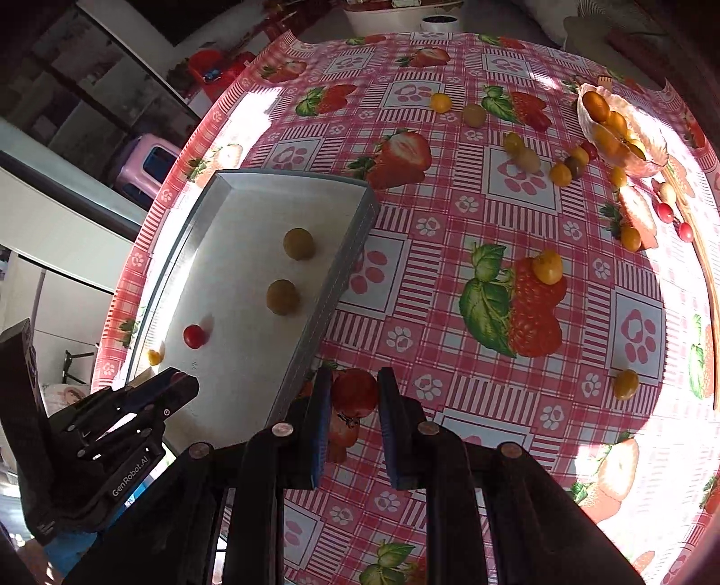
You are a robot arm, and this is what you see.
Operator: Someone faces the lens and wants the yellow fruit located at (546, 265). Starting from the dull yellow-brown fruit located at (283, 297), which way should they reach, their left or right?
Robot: Left.
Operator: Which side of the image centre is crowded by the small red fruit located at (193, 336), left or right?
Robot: Left.
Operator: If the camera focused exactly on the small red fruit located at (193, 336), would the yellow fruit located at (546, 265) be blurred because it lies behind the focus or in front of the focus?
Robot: In front of the focus.
